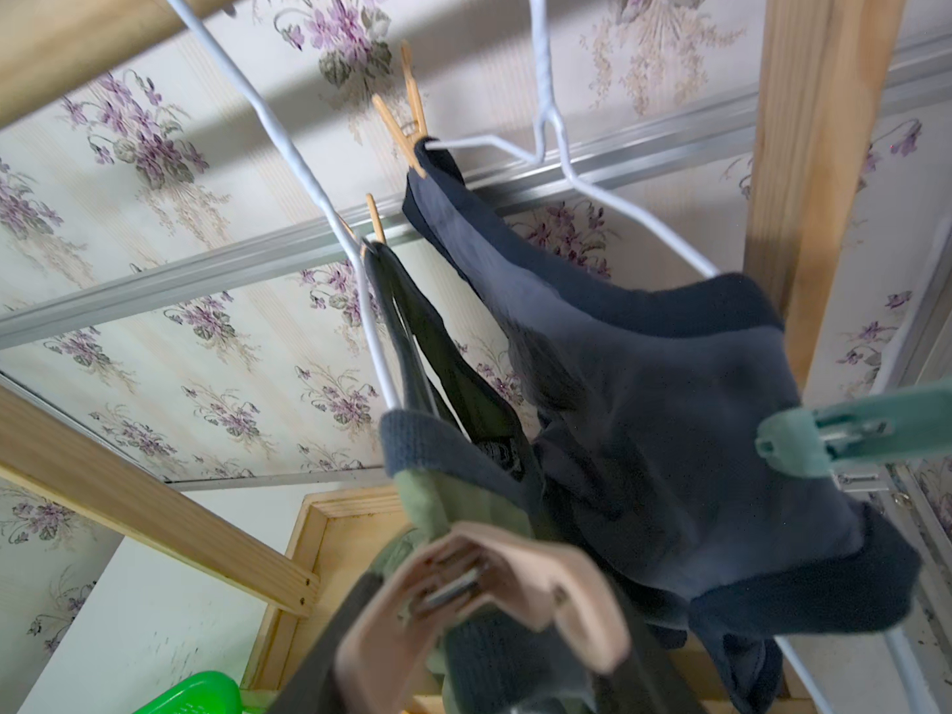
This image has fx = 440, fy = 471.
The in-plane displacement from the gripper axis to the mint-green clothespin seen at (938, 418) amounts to 8.9 cm right and 3.7 cm up.
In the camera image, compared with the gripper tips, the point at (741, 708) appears lower.
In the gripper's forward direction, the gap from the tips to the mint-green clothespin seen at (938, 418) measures 1.0 cm.
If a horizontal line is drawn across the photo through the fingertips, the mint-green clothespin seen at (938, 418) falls above it.
